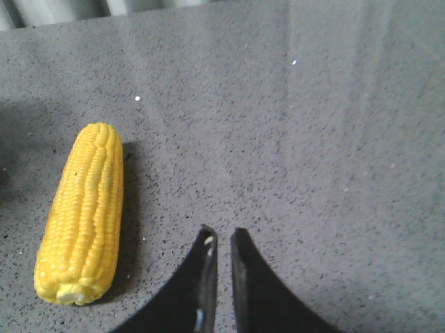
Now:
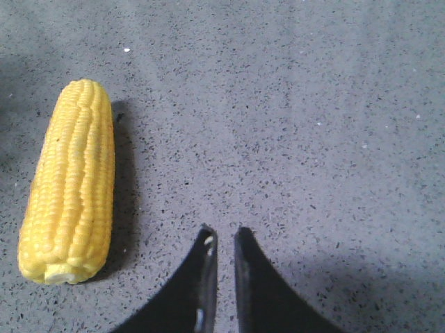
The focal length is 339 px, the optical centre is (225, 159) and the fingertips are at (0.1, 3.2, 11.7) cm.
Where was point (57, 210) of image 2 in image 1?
[73, 234]
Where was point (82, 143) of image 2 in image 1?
[97, 178]
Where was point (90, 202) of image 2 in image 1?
[102, 229]
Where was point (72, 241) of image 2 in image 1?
[85, 262]
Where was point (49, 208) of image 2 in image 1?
[66, 233]
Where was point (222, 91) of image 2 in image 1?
[221, 137]
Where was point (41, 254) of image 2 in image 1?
[57, 274]
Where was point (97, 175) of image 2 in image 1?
[109, 206]
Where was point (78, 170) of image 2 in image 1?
[92, 200]
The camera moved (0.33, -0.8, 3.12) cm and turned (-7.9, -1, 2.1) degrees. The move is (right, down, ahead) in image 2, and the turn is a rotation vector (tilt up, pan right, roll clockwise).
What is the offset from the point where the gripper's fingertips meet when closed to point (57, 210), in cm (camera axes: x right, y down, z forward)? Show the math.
Match in image 1: (73, 234)
Lens distortion: small
Without the rotation = (73, 234) rotated by (7.9, 1, -2.1) degrees = (85, 191)
Disparity in x = 85 - 57 = 28 px
Pixels from centre = 85 - 225 = -140 px
Depth = (focal length · move right - pixels from centre · move ahead) / disparity = (339 · 0.33 - (-140) · 3.12) / 28 = (111.87 - (-436.8)) / 28 = 548.67 / 28 = 19.6 cm
Right of the camera = (x - centre x) · depth / focal length = (57 - 225) · 19.6 / 339 = -9.7 cm
Down from the camera = (y - centre y) · depth / focal length = (210 - 159) · 19.6 / 339 = 2.9 cm
Offset = (right, down, depth) - fingertips = (-9.7, 2.9, 19.6) - (0.1, 3.2, 11.7) = (-9.8, -0.3, 7.9) cm
If I closed now, would that point be between the fingertips? no
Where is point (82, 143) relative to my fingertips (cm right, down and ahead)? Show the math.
Match in image 1: (97, 178)
Lens distortion: small
Without the rotation = (97, 178) rotated by (7.9, 1, -2.1) degrees = (104, 136)
Disparity in x = 104 - 82 = 22 px
Pixels from centre = 104 - 225 = -121 px
Depth = (focal length · move right - pixels from centre · move ahead) / disparity = (339 · 0.33 - (-121) · 3.12) / 22 = (111.87 - (-377.52)) / 22 = 489.39 / 22 = 22.2 cm
Right of the camera = (x - centre x) · depth / focal length = (82 - 225) · 22.2 / 339 = -9.4 cm
Down from the camera = (y - centre y) · depth / focal length = (143 - 159) · 22.2 / 339 = -1.0 cm
Offset = (right, down, depth) - fingertips = (-9.4, -1.0, 22.2) - (0.1, 3.2, 11.7) = (-9.5, -4.2, 10.5) cm
If I closed now, would that point be between the fingertips? no
